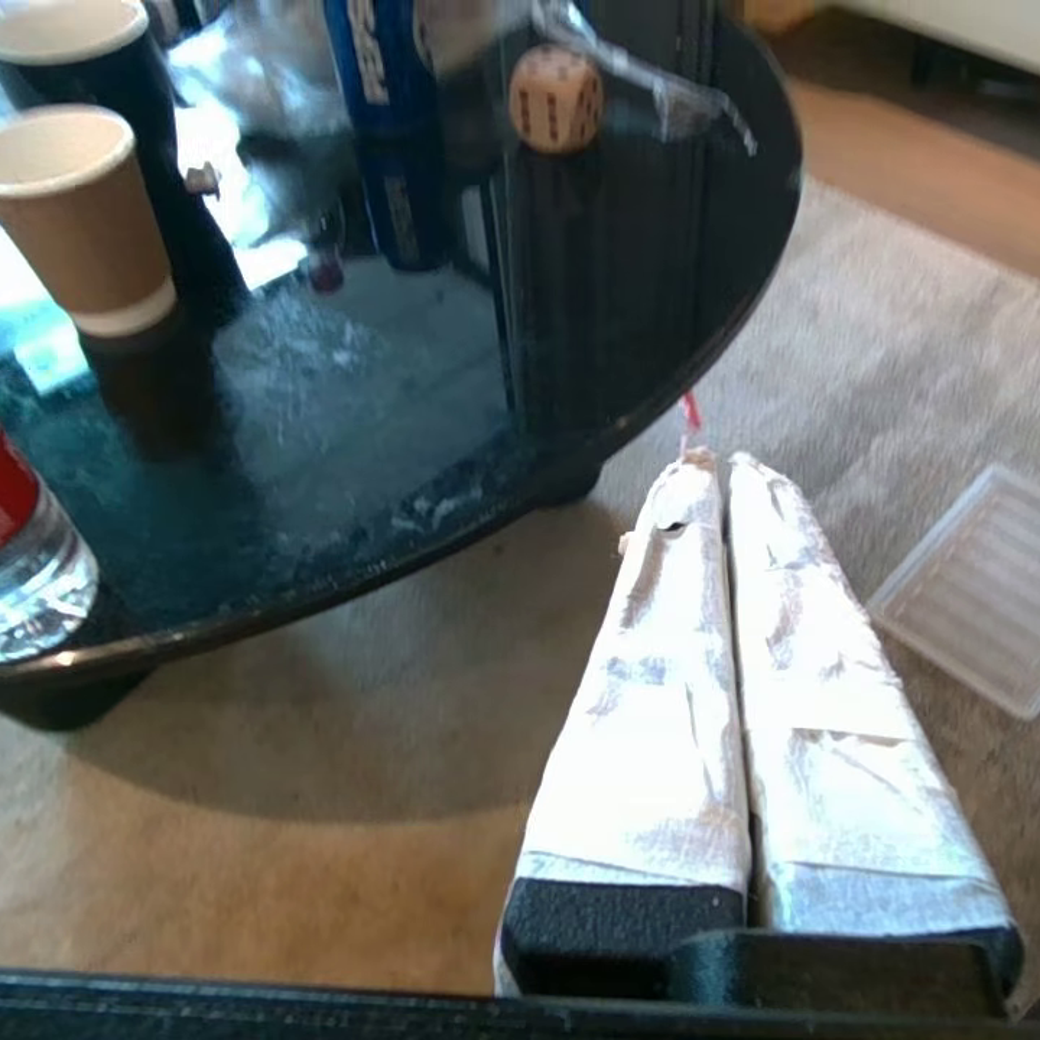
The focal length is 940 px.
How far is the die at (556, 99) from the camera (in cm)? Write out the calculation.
True size ~ 6.1 cm
Edges: (510, 99), (601, 99)
Size in pixels = 601 - 510 = 91 px
Distance = focal length * true size / size in pixels = 940 * 6.1 / 91 = 63.0 cm
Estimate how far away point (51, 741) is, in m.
0.829
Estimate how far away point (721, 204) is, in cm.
58.7
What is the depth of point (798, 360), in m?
1.168
